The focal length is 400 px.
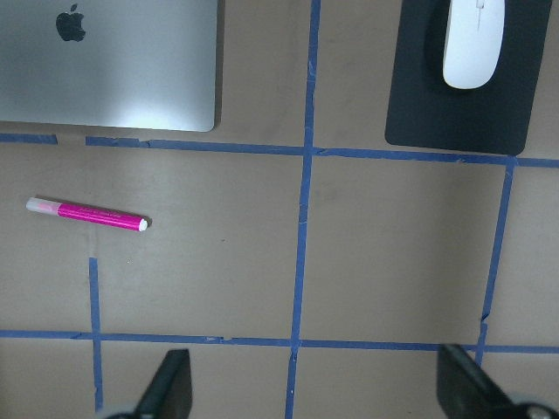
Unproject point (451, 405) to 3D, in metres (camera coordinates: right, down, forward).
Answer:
(0.056, 0.066, 0.134)

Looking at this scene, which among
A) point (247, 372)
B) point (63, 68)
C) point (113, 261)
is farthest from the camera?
point (247, 372)

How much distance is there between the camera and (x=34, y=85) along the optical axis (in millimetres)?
433

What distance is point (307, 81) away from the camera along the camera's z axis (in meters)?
0.447

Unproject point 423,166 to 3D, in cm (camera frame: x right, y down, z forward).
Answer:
(16.1, -4.7, 47.0)

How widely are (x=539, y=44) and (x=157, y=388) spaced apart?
1.690 ft

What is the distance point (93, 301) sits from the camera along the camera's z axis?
49.1 centimetres

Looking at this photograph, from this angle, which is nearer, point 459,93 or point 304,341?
point 459,93

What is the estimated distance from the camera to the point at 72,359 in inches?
19.88

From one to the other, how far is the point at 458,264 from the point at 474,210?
0.227 feet

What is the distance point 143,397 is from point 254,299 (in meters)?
0.388

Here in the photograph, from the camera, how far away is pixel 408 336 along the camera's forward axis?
0.513 meters

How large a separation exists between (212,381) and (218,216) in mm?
217

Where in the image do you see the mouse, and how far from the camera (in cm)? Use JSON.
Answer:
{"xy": [473, 44], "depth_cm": 42.1}

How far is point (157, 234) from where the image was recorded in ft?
1.564

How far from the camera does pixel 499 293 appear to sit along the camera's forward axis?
19.87 inches

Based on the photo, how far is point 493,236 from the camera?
0.489 metres

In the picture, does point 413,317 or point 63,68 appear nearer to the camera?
point 63,68
